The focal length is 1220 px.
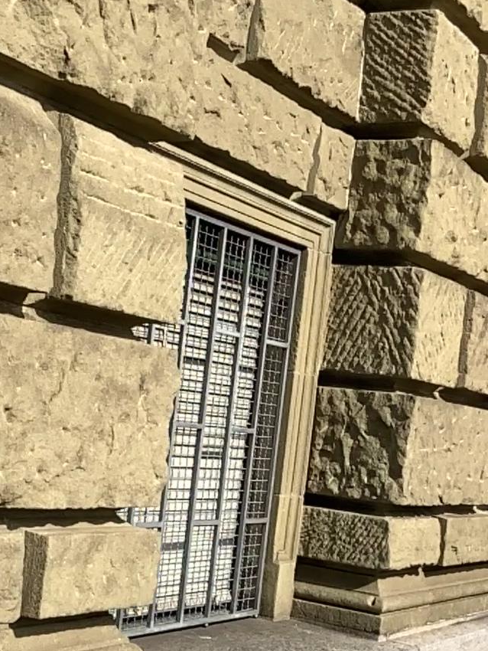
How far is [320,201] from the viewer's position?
5014 millimetres

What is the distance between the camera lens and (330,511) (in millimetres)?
4908

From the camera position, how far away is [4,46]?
2814 millimetres

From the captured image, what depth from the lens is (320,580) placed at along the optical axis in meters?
4.90

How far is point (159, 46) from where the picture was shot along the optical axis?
3.37 meters

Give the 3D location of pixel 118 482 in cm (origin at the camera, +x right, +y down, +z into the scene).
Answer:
(-33, 42, 322)

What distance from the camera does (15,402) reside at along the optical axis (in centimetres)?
285

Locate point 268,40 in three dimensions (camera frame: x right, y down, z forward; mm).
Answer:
(86, -990, 4422)

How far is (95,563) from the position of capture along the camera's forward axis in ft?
10.4

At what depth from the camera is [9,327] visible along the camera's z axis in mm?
2806

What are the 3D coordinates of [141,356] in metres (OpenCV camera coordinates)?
(-0.27, 0.08, 3.22)

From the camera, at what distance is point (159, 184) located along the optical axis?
3316 millimetres
